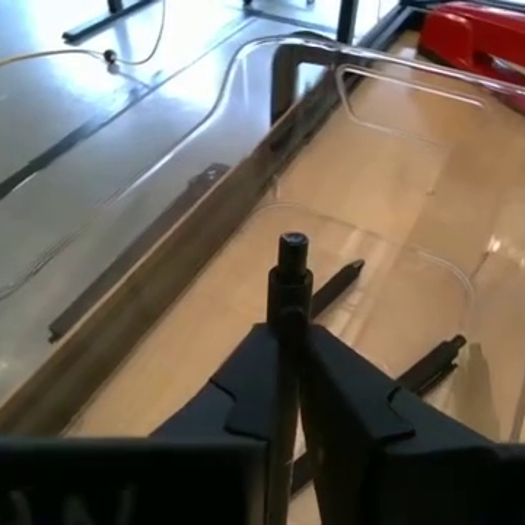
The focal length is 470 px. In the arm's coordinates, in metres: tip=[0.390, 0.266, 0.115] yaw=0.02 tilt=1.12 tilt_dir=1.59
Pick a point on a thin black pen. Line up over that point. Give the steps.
Thin black pen: at (289, 315)
Going straight down, the gripper lands at: (291, 349)
Error right in the picture ≈ -0.002 m
Error up in the picture ≈ 0.000 m
Picture right, in the arm's axes = (cos(yaw), sin(yaw)) = (cos(0.02), sin(0.02)) = (1.000, 0.020)
Picture up, in the arm's axes = (-sin(yaw), cos(yaw)) = (-0.020, 1.000)
Move = error right * picture right + error up * picture up = -0.002 * (1.000, 0.020) + 0.000 * (-0.020, 1.000) = (-0.002, 0.000) m
Goal = tip + move = (0.390, 0.266) + (-0.002, 0.000) = (0.388, 0.266) m
Length of the move = sqrt((-0.002)^2 + 0.000^2) = 0.002 m
Lined up to begin with (within 0.02 m)? 0.002 < 0.02, so yes
